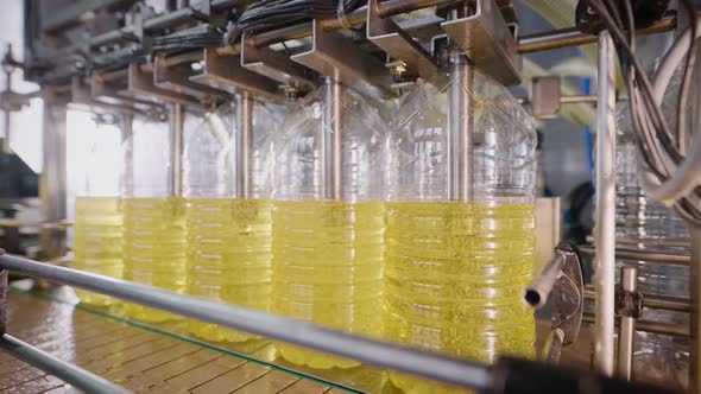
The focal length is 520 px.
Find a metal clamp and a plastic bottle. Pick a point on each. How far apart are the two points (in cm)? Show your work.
Metal clamp: pixel (563, 299), depth: about 44.9 cm
Plastic bottle: pixel (328, 217), depth: about 63.8 cm
Difference across the image: about 21.8 cm
Depth difference = 63.8 - 44.9 = 18.9 cm
Straight-line distance = sqrt(difference across the image^2 + depth difference^2) = sqrt(21.8^2 + 18.9^2) = 28.9 cm
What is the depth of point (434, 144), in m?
0.617
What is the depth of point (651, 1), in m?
0.414
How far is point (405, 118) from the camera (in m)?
0.645
